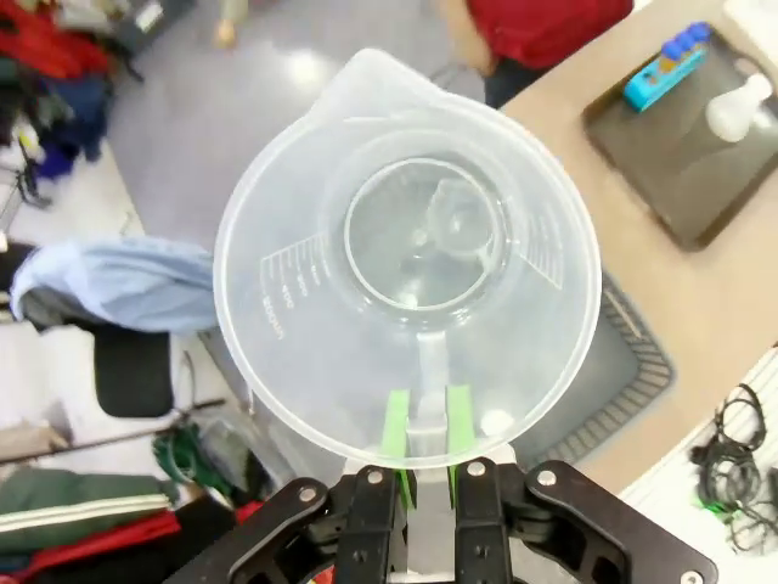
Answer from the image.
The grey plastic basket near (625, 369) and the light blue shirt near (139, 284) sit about 130.3cm from each other.
